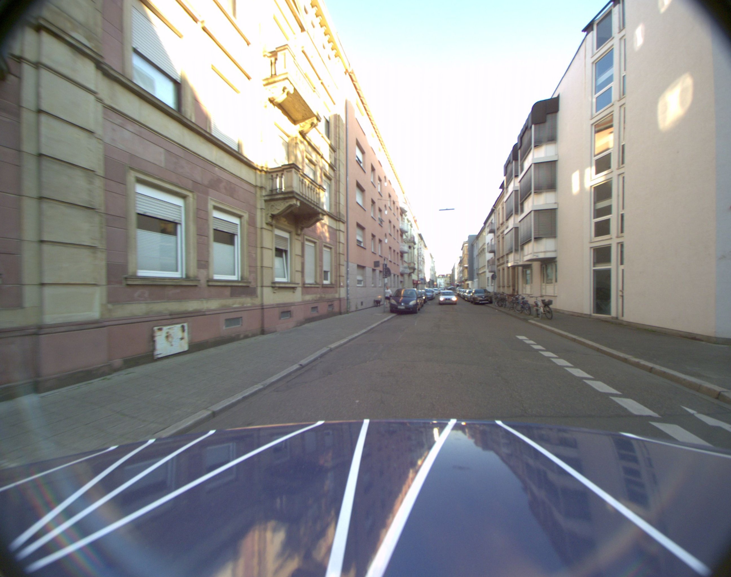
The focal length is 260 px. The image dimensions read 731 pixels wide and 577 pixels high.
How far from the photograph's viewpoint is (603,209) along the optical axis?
11.6m

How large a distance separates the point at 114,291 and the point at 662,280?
13.9 m

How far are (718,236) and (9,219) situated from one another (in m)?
13.7

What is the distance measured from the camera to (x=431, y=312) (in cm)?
1782

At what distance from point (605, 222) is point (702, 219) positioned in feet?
22.6

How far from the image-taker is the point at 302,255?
10420mm

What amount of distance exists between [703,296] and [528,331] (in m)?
4.41

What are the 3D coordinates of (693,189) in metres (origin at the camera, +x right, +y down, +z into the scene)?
(8.79, -2.74, 6.92)

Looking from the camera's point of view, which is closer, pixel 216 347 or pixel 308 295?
pixel 216 347

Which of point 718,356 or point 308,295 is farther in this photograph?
point 308,295

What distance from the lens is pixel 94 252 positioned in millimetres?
4203

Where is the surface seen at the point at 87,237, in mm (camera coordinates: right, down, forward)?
(-4394, -855, 4036)

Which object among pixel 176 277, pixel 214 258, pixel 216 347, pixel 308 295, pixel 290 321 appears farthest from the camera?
pixel 308 295

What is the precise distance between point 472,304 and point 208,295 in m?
25.0

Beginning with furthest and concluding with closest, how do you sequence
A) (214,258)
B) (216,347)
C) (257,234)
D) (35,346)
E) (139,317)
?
(257,234), (214,258), (216,347), (139,317), (35,346)

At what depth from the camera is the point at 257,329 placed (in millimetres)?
7726

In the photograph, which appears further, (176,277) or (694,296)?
(694,296)

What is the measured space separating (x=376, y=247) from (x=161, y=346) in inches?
635

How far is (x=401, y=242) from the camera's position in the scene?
110 feet

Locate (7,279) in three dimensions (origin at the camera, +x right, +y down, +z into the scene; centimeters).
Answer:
(-477, -16, 340)

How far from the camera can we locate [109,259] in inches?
175

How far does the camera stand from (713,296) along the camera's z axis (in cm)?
638

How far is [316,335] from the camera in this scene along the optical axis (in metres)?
8.74
